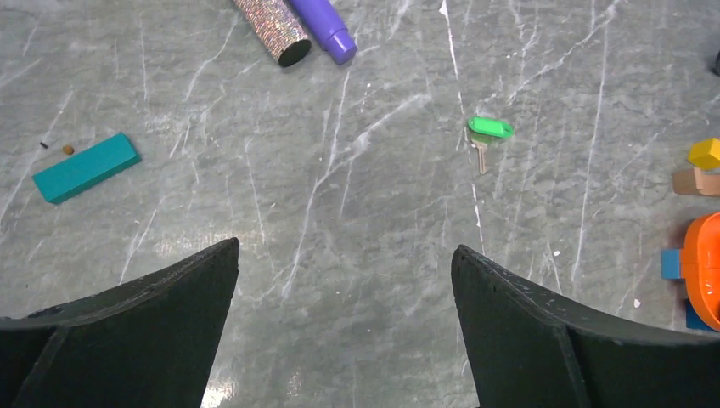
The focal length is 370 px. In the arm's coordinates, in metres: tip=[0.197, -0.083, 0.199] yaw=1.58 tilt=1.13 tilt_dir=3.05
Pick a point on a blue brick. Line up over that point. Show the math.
Blue brick: at (78, 173)
Spot straight below the gripper: (307, 272)
Error right in the picture ~ -0.192 m
Error up in the picture ~ 0.075 m
Picture right, in the arm's axes = (cos(yaw), sin(yaw)) = (cos(1.58), sin(1.58)) = (-0.009, 1.000)
Picture up, in the arm's axes = (-sin(yaw), cos(yaw)) = (-1.000, -0.009)
Move = error right * picture right + error up * picture up = -0.192 * (-0.009, 1.000) + 0.075 * (-1.000, -0.009) = (-0.073, -0.193) m
New position = tip + move = (0.197, -0.083) + (-0.073, -0.193) = (0.124, -0.276) m
Distance to move = sqrt((-0.073)**2 + (-0.193)**2) = 0.206 m
Lined up already (within 0.02 m)? 0.206 >= 0.02, so no
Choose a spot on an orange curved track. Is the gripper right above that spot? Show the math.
Orange curved track: at (700, 251)
Spot straight below the gripper: (307, 272)
Error right in the picture ~ 0.401 m
Error up in the picture ~ 0.028 m
Picture right, in the arm's axes = (cos(yaw), sin(yaw)) = (cos(1.58), sin(1.58)) = (-0.009, 1.000)
Picture up, in the arm's axes = (-sin(yaw), cos(yaw)) = (-1.000, -0.009)
Move = error right * picture right + error up * picture up = 0.401 * (-0.009, 1.000) + 0.028 * (-1.000, -0.009) = (-0.032, 0.401) m
New position = tip + move = (0.197, -0.083) + (-0.032, 0.401) = (0.165, 0.318) m
Distance to move = sqrt((-0.032)**2 + 0.401**2) = 0.402 m
Lined up (within 0.02 m)? 0.402 >= 0.02, so no
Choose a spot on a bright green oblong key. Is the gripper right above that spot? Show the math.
Bright green oblong key: at (483, 125)
Spot straight below the gripper: (307, 272)
Error right in the picture ~ 0.174 m
Error up in the picture ~ 0.153 m
Picture right, in the arm's axes = (cos(yaw), sin(yaw)) = (cos(1.58), sin(1.58)) = (-0.009, 1.000)
Picture up, in the arm's axes = (-sin(yaw), cos(yaw)) = (-1.000, -0.009)
Move = error right * picture right + error up * picture up = 0.174 * (-0.009, 1.000) + 0.153 * (-1.000, -0.009) = (-0.155, 0.173) m
New position = tip + move = (0.197, -0.083) + (-0.155, 0.173) = (0.042, 0.090) m
Distance to move = sqrt((-0.155)**2 + 0.173**2) = 0.232 m
Lined up (within 0.02 m)? 0.232 >= 0.02, so no
